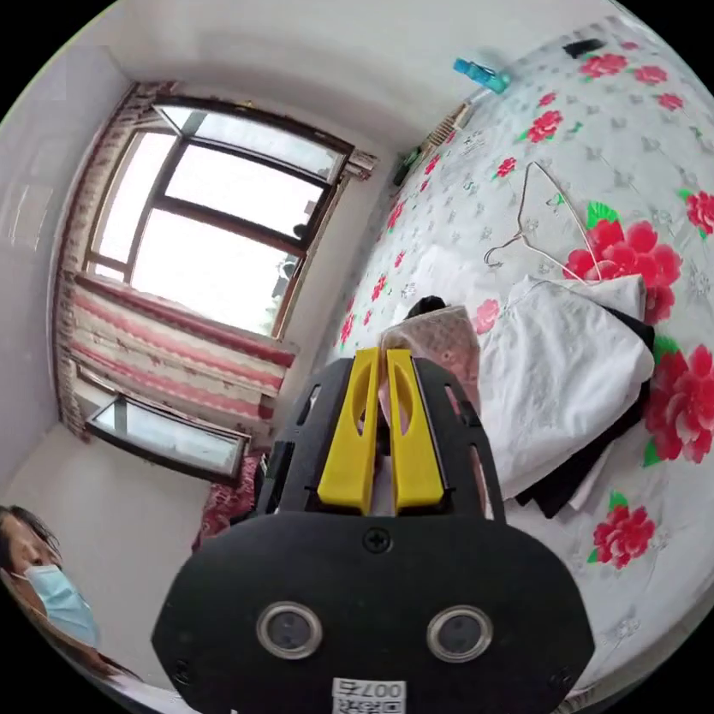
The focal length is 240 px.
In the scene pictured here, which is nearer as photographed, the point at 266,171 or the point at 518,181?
the point at 518,181

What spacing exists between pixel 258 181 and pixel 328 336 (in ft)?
4.307

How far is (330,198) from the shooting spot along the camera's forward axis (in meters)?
1.537

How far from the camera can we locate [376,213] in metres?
1.554

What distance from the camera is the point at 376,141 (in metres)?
1.374

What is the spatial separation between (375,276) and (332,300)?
497mm

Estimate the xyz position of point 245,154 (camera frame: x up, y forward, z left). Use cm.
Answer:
(153.6, 133.6, 88.1)

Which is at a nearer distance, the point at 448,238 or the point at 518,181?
the point at 518,181

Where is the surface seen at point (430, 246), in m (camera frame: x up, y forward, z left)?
(0.415, 0.823, -0.273)

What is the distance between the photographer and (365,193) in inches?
59.60

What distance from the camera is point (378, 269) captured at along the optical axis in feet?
4.145

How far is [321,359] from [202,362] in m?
0.804

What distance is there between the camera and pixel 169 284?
1.465 m

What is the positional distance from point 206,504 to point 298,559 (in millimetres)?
1922

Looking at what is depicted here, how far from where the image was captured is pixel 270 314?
1.712 metres

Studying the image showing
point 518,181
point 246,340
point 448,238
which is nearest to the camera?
point 518,181

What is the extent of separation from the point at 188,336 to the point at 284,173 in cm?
136.4

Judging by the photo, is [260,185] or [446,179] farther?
[260,185]

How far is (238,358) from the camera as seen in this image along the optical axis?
1456 mm

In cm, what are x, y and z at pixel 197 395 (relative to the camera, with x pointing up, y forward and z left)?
(-26.2, 141.0, 107.7)

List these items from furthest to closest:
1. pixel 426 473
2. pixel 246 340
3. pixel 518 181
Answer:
1. pixel 246 340
2. pixel 518 181
3. pixel 426 473

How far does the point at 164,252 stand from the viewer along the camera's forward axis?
1.405 metres

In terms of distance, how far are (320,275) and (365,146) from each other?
41.93 inches
